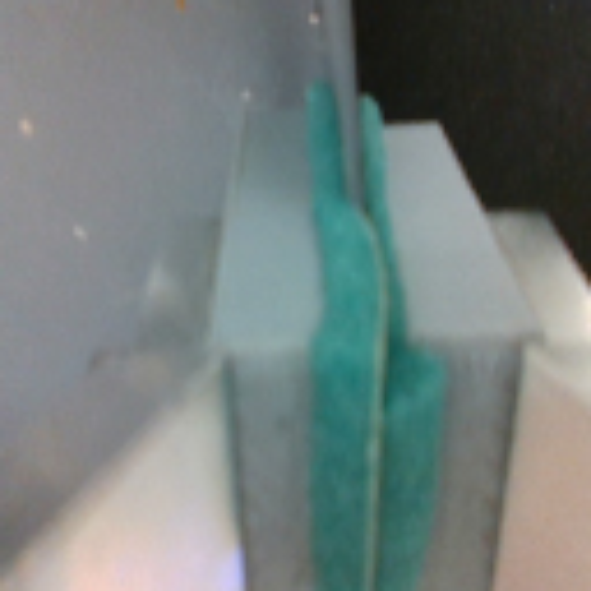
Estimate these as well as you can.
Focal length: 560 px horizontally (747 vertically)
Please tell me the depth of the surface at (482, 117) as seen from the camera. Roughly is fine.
10 cm
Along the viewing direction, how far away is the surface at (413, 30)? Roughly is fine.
10 cm
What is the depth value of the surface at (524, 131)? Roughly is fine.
11 cm
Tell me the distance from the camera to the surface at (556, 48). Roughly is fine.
10 cm
